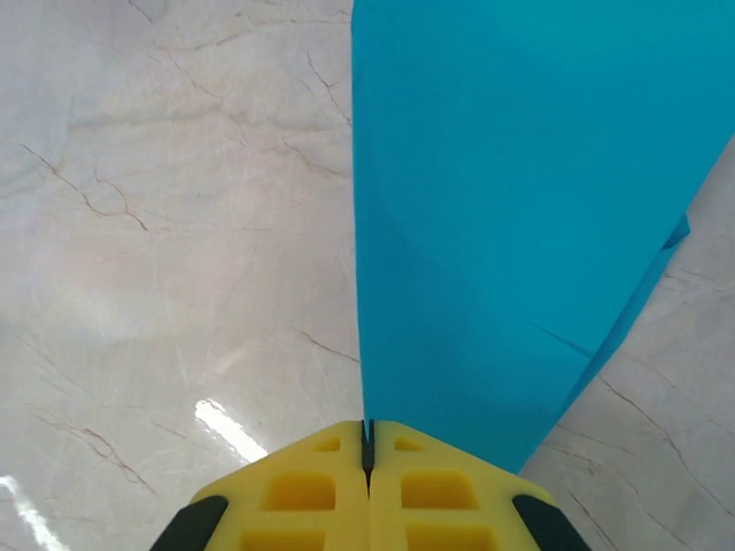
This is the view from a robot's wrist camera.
What's the camera's distance to the wide blue wing at (x=517, y=208)?
=> 11.2 cm
Find the depth of the spot at pixel (x=372, y=316).
=> 12.0 cm
the depth at the spot at pixel (x=432, y=414)?
=> 10.6 cm
